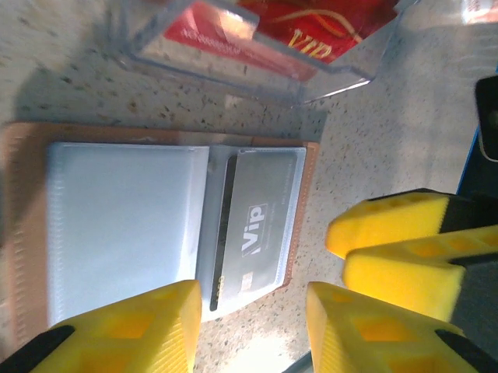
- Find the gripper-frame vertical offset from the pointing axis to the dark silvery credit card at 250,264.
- down: 4.6 centimeters
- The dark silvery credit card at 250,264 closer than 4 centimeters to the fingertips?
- no
